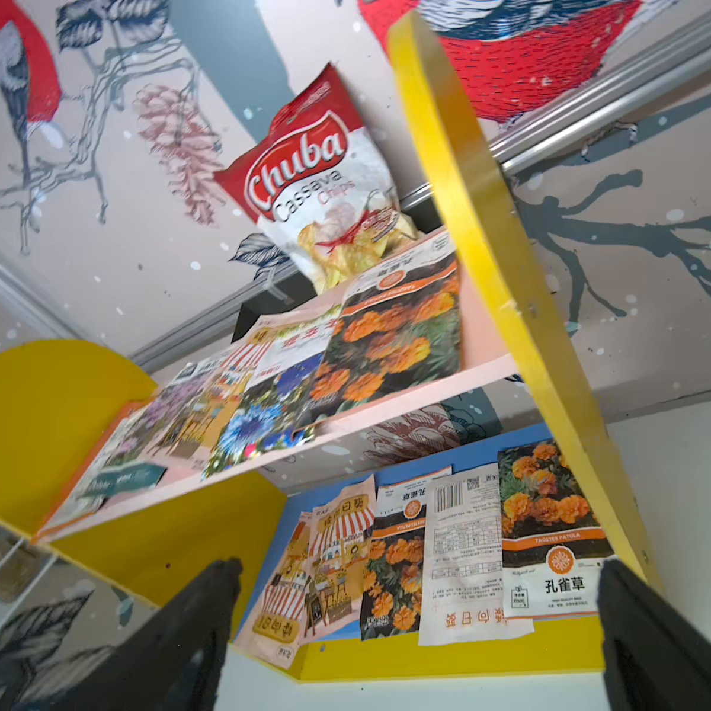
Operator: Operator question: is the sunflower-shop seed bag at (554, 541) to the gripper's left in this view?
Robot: No.
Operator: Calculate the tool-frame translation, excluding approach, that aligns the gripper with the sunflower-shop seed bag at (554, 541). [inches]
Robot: 5.3 inches right and 9.2 inches down.
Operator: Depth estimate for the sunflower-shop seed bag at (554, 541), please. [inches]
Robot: Roughly 15.0 inches.
